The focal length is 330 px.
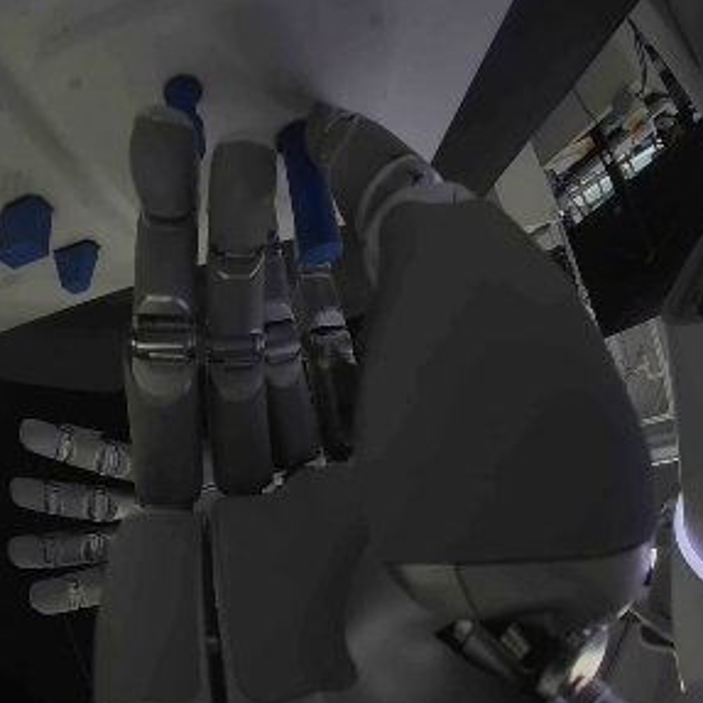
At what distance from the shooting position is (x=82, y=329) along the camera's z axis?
0.241 m

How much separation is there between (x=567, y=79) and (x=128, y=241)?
0.258 m

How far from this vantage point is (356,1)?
0.236ft

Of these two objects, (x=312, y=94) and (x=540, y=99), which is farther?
(x=540, y=99)

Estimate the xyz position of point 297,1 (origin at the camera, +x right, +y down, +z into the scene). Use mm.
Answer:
(-16, -74, 67)

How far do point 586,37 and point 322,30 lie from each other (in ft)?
0.462

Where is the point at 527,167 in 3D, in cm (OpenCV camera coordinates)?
(77.7, -62.2, 121.6)

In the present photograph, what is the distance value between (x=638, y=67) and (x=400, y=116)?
0.925 m

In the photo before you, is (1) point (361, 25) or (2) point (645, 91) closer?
(1) point (361, 25)

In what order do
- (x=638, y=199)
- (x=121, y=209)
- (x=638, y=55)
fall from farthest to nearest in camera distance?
(x=638, y=199) > (x=638, y=55) > (x=121, y=209)

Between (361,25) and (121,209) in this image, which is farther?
(121,209)

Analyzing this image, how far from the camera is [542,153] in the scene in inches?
33.30

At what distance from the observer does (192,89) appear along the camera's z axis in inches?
3.05

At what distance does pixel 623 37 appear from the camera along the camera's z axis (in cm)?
50.2

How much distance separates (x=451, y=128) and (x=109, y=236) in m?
0.187

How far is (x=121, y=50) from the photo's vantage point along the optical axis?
61 mm

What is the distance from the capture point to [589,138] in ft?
2.394

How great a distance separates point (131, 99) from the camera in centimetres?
7.7

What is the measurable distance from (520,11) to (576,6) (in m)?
0.034

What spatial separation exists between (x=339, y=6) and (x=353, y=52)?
1.9 cm

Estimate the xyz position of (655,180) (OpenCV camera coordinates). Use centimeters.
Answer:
(91.3, -36.4, 66.7)

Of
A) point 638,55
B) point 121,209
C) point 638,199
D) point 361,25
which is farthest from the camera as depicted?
point 638,199

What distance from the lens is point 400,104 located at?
0.124 metres
